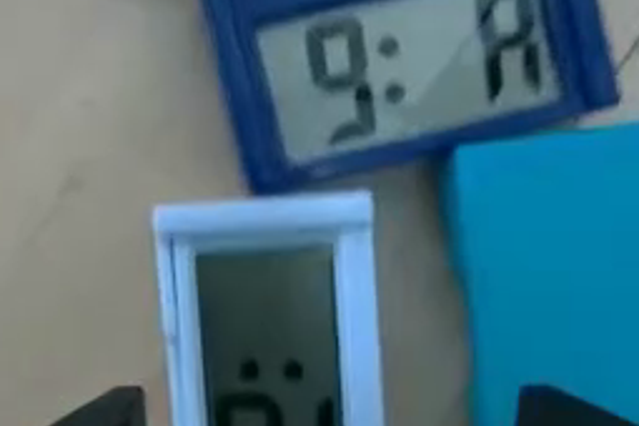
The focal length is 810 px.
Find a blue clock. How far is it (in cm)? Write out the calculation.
Position in the image: (427, 51)
Opposite edges: (223, 90), (598, 0)
Size in the image = sqrt((598 - 223)^2 + (90 - 0)^2) = 386 px
Real size ≈ 6.1 cm
Distance from the camera = focal length * real size / size in the image = 810 * 6.1 / 386 = 12.8 cm
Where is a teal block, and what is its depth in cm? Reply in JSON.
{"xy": [555, 199], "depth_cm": 12.9}
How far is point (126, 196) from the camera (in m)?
0.139
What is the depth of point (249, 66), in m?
0.126
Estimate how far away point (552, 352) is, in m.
0.131
